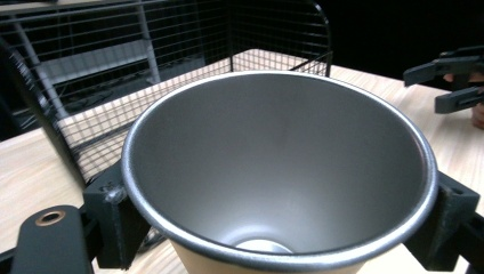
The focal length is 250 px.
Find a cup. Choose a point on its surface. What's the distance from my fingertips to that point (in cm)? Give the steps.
Where the fingertips would meet: at (263, 153), depth ≈ 11.4 cm
Cup: at (280, 160), depth ≈ 11.4 cm
Forward = object depth − fingertip depth = 11.4 − 11.4 = 0.0 cm
Right of the fingertips ≈ 0.8 cm
Down from the fingertips ≈ 0.3 cm
Straight-line distance = √(forward² + right² + down²) = √(0.0² + 0.8² + 0.3²) = 0.9 cm
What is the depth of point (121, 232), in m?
0.07
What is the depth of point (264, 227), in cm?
14.3
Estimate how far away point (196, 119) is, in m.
0.09
